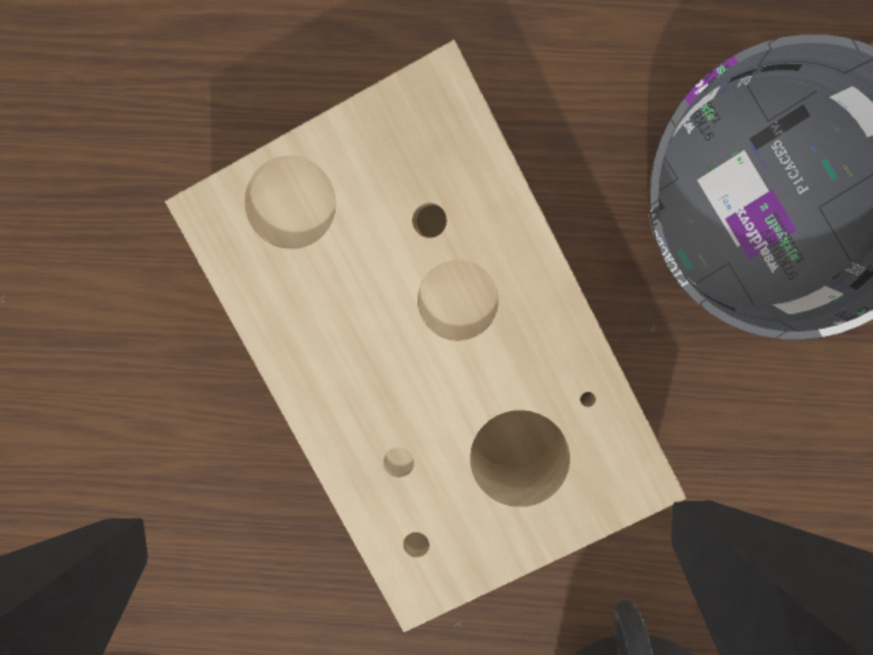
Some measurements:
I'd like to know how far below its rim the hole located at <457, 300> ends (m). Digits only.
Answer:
0.006
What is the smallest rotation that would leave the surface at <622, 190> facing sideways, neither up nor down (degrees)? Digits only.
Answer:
90
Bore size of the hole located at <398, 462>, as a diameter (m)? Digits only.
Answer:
0.013
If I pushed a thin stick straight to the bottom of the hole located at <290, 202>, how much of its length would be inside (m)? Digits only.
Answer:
0.007
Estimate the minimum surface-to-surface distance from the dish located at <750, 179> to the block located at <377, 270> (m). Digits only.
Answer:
0.037
